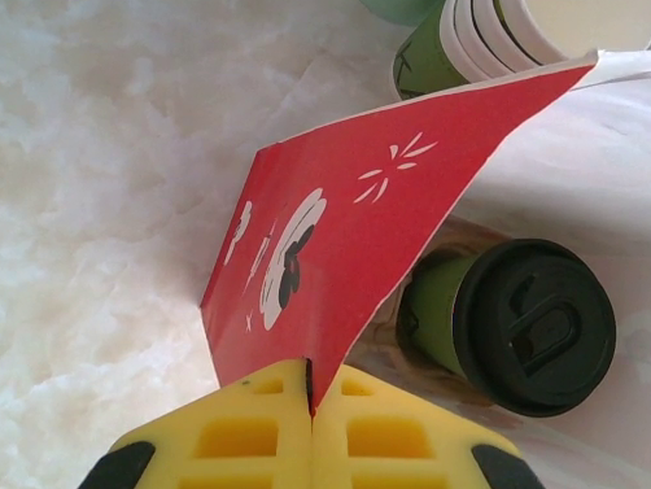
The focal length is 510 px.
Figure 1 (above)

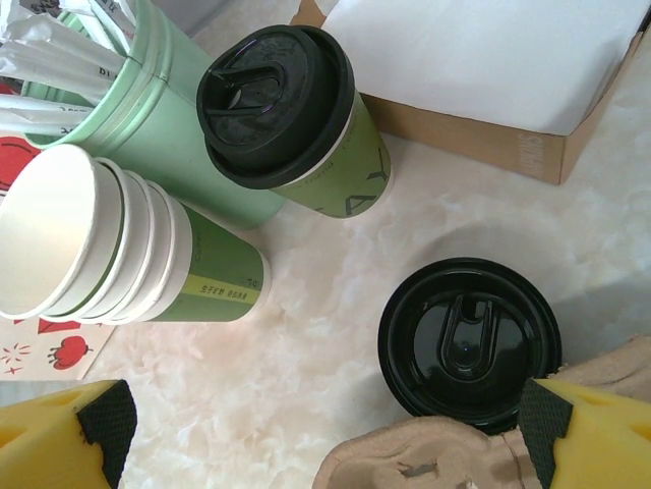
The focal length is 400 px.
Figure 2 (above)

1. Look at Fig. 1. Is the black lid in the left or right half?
right
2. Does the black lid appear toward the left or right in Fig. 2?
right
